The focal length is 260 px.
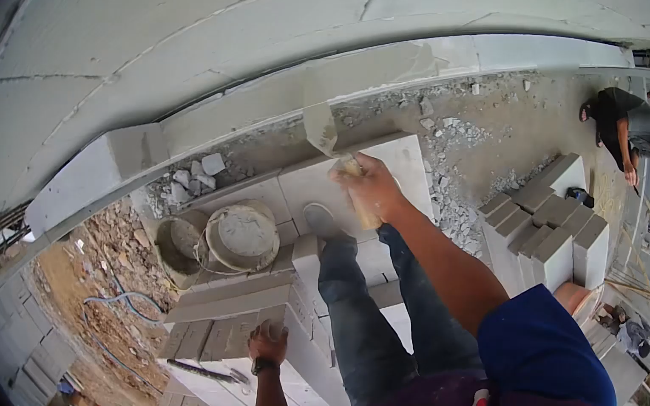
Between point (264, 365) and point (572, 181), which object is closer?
point (264, 365)

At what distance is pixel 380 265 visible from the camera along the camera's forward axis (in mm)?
1173

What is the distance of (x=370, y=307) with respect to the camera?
0.698 m

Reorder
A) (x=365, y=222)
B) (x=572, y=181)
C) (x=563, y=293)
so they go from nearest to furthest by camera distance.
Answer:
1. (x=365, y=222)
2. (x=563, y=293)
3. (x=572, y=181)

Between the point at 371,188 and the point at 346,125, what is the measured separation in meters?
0.849

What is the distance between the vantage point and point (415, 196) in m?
1.047

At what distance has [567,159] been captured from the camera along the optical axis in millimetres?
1118

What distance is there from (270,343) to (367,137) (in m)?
0.972

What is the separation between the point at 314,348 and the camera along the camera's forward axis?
84.0 centimetres

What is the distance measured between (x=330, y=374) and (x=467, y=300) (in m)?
0.752

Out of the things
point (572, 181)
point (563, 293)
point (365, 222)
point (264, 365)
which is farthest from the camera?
point (572, 181)

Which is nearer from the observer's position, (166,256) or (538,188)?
(166,256)

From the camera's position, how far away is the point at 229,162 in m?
1.213

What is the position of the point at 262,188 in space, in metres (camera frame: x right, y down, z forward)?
(-0.261, -0.059, 1.076)

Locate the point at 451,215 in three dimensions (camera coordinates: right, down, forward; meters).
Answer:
(0.675, 0.075, 1.287)

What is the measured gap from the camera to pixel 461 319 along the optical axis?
0.354 meters

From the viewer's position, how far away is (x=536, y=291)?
252 millimetres

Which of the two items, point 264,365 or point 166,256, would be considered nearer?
point 264,365

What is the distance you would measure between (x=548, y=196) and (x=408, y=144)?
0.909 metres

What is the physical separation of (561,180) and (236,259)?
1.811m

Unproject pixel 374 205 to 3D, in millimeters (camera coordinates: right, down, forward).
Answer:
(74, 4, 390)

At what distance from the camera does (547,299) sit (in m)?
0.228

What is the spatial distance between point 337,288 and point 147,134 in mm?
678
